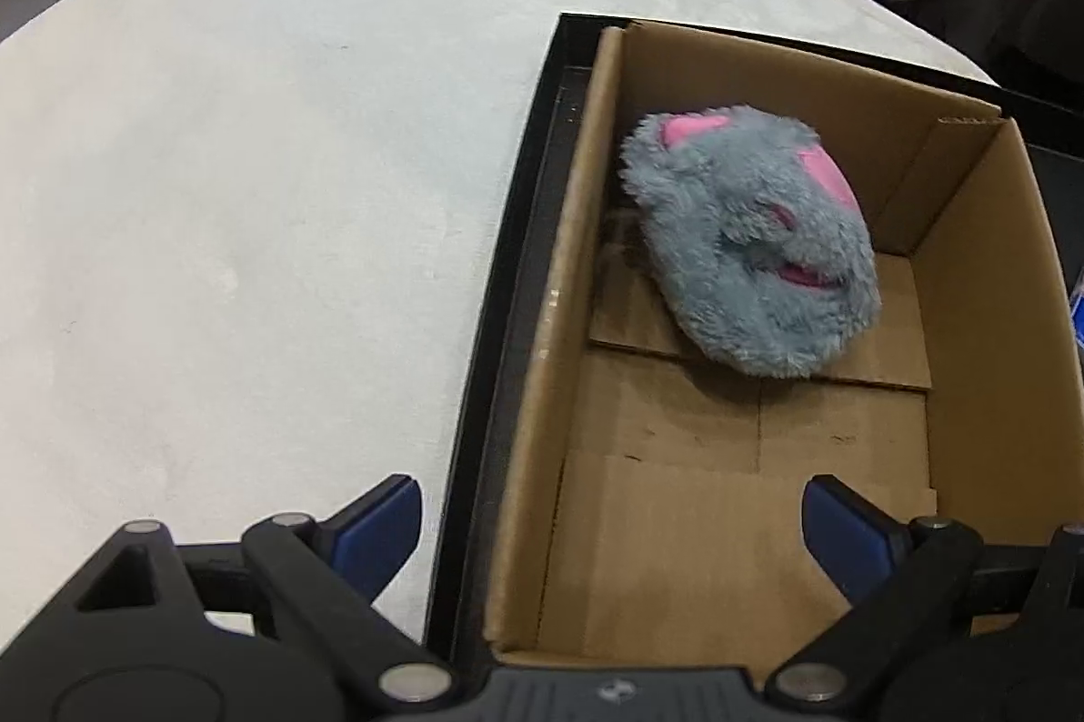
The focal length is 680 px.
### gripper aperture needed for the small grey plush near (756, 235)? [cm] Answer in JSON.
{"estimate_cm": 7.0}

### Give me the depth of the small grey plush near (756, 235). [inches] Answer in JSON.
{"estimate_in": 8.0}

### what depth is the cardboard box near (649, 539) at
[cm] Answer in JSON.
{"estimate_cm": 21.6}

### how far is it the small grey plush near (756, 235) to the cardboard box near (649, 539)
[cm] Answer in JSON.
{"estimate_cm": 10.4}

